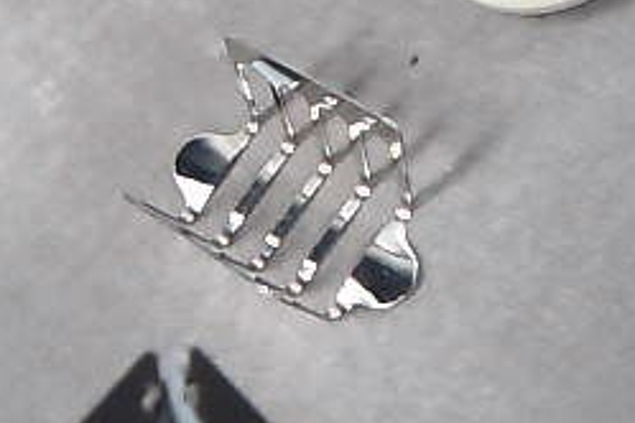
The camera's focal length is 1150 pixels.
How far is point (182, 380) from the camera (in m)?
0.124
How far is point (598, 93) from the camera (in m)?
0.437
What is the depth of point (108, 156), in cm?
50.0
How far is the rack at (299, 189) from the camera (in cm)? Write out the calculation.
True span: about 10.6 cm
Edge pixels: (200, 134), (419, 255)
Apparent span = sqrt((419 - 200)^2 + (255 - 134)^2) = 250 px
Distance from the camera = focal length * true span / apparent span = 1150 * 10.6 / 250 = 48.8 cm
